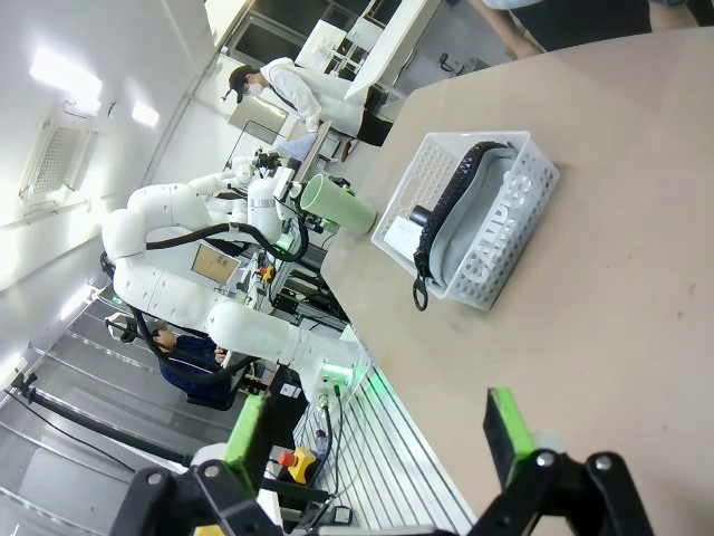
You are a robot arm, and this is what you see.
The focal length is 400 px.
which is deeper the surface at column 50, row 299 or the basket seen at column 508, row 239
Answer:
surface at column 50, row 299
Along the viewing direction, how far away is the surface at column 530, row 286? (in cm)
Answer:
42.0
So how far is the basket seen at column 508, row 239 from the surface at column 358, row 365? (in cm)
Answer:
62.7
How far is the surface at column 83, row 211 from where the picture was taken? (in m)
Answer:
3.184
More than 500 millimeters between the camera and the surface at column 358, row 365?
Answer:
Yes.
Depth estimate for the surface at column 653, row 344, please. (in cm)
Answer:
26.2
